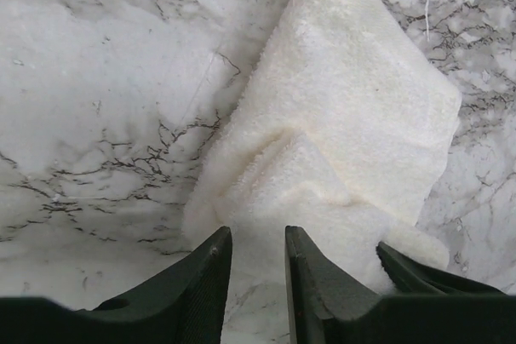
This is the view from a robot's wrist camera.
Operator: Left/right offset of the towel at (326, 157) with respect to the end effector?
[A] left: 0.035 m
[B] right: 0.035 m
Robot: B
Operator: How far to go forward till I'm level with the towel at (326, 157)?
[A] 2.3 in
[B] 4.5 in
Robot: A
